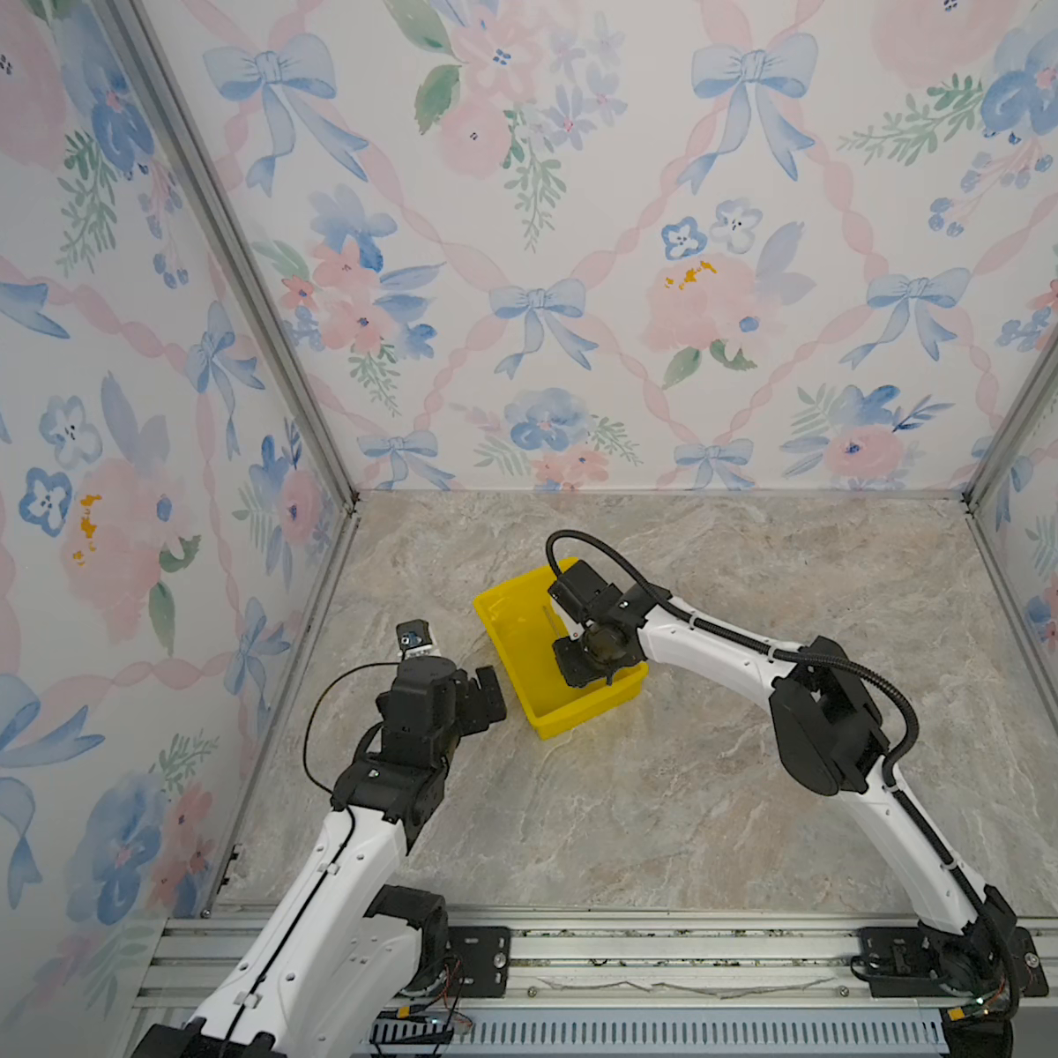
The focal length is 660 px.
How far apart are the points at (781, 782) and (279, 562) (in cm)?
83.6
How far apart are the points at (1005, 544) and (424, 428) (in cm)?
105.7
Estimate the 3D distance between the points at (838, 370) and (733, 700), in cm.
55.2
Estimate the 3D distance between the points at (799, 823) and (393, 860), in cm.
52.8
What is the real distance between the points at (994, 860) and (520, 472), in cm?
94.4
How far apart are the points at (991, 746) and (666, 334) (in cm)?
76.2
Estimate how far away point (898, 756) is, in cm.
58.8
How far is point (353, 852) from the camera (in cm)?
52.3
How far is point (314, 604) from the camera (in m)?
1.134
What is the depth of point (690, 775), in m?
0.899
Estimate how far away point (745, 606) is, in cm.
107.2
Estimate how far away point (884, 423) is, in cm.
114.5
